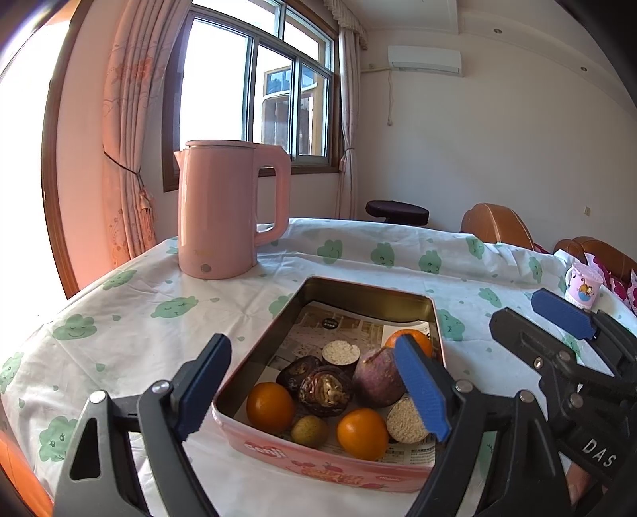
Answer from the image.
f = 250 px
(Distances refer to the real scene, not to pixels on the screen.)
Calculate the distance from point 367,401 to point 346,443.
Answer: 1.5 in
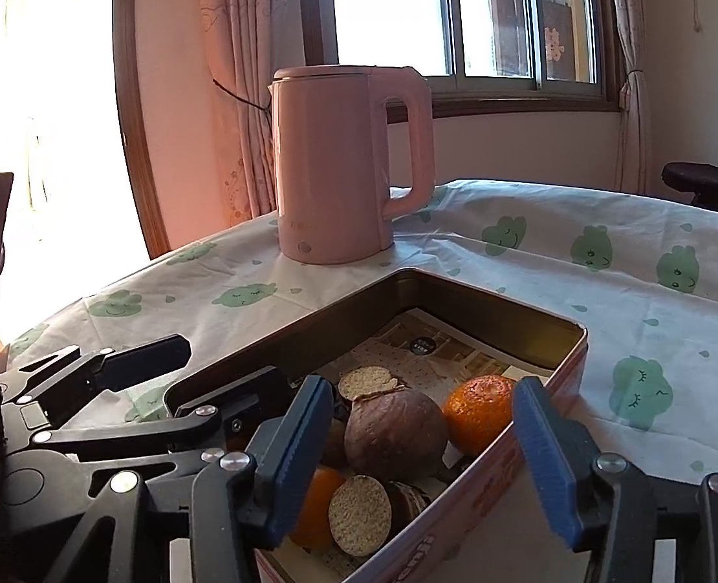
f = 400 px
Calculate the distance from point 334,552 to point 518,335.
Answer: 6.8 in
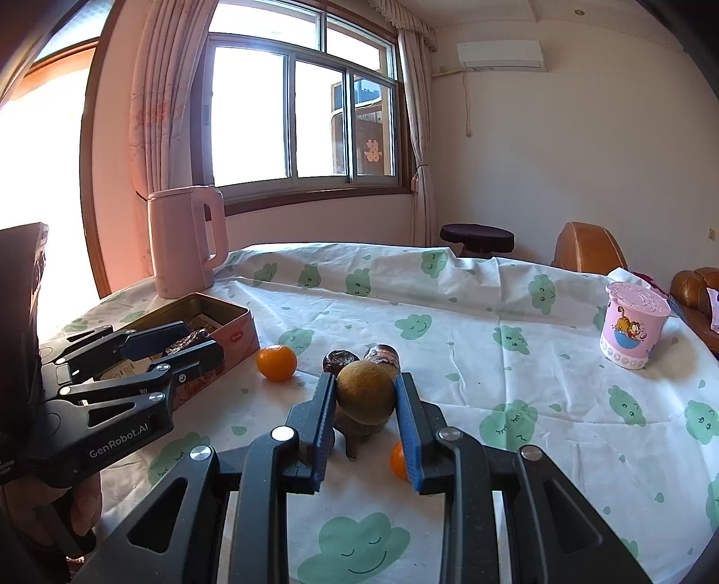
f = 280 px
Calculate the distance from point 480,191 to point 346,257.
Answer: 88.1 in
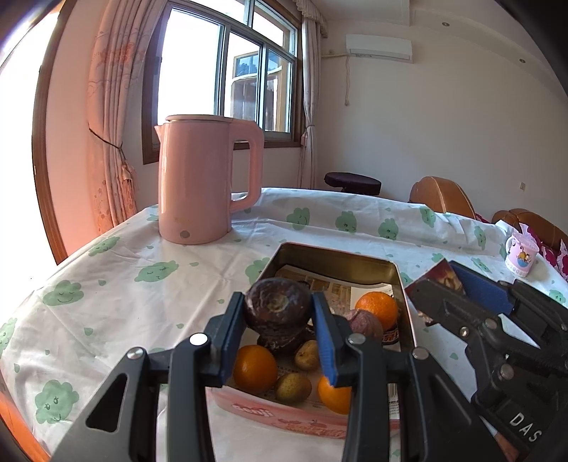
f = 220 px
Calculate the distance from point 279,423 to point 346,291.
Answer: 7.2 in
